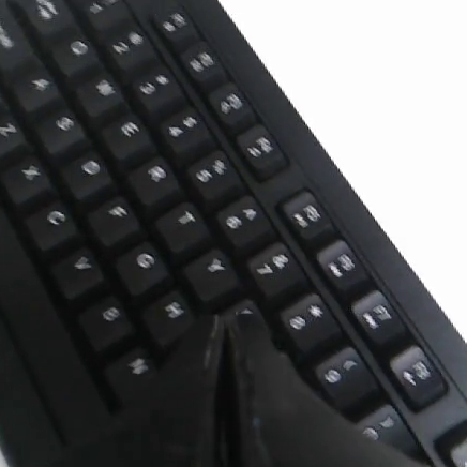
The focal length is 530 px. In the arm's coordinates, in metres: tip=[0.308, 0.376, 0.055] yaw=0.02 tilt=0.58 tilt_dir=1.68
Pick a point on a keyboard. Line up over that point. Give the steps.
Keyboard: pixel (107, 178)
Going straight down, the gripper lands at: (227, 372)
Offset right in the picture ≈ -0.042 m
Offset up in the picture ≈ 0.065 m
Picture right, in the arm's axes = (cos(yaw), sin(yaw)) = (cos(0.02), sin(0.02)) = (1.000, 0.020)
Picture up, in the arm's axes = (-sin(yaw), cos(yaw)) = (-0.020, 1.000)
Move = offset right × picture right + offset up × picture up = -0.042 × (1.000, 0.020) + 0.065 × (-0.020, 1.000) = (-0.043, 0.064) m
Target = tip + move = (0.308, 0.376) + (-0.043, 0.064) = (0.265, 0.440) m
Distance to move = √((-0.043)² + 0.064²) = 0.077 m
Already lined up (within 0.02 m)? 0.077 ≥ 0.02, so no
